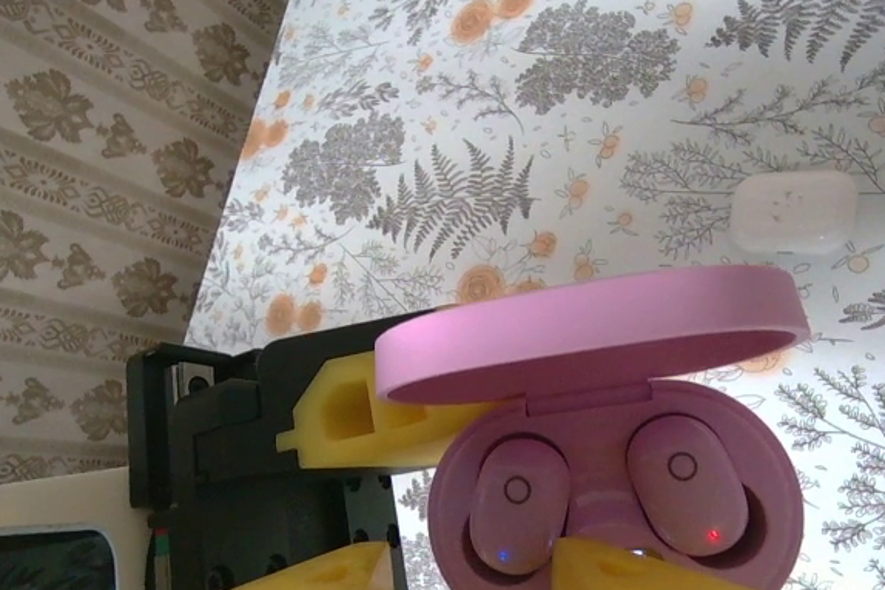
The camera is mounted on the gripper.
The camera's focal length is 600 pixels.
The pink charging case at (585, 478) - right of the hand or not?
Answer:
Yes
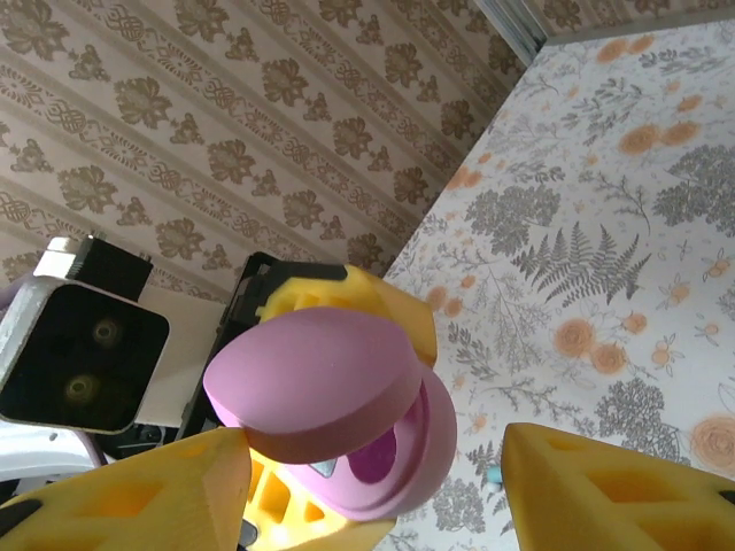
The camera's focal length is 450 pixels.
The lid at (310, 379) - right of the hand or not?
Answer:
No
